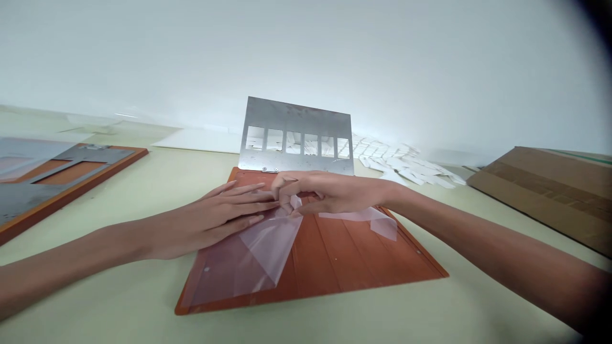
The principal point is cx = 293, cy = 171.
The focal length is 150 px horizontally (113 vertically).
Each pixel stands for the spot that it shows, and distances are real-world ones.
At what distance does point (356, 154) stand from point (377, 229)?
390 mm

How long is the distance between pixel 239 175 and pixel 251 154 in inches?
2.70

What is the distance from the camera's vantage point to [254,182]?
0.300 m

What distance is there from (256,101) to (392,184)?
0.380 metres

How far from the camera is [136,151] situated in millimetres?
322

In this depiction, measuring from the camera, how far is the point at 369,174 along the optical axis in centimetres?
46.9

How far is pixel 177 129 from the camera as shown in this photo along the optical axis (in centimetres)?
50.2

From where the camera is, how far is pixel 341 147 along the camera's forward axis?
0.536 metres

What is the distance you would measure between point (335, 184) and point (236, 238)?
14.8 centimetres

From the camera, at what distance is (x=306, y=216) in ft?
0.802

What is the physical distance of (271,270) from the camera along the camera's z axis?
0.160 metres

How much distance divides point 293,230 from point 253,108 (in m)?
0.359

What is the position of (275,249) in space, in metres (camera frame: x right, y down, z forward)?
(-0.022, 0.123, 0.180)

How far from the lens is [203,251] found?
0.166 meters

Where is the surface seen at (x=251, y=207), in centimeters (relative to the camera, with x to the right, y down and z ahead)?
(-5.8, 6.6, 20.7)

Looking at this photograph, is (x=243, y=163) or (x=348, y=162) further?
(x=348, y=162)

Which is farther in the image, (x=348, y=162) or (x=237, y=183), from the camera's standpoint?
(x=348, y=162)

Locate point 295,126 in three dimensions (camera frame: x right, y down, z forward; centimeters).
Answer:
(0.4, -15.1, 38.0)

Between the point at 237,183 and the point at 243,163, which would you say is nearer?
the point at 237,183

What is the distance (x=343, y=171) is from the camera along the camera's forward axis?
1.256ft

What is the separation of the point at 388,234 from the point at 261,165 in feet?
0.940

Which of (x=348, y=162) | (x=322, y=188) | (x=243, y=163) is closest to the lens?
(x=322, y=188)

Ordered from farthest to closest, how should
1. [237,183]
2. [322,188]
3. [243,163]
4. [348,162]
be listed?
[348,162] > [243,163] > [237,183] > [322,188]
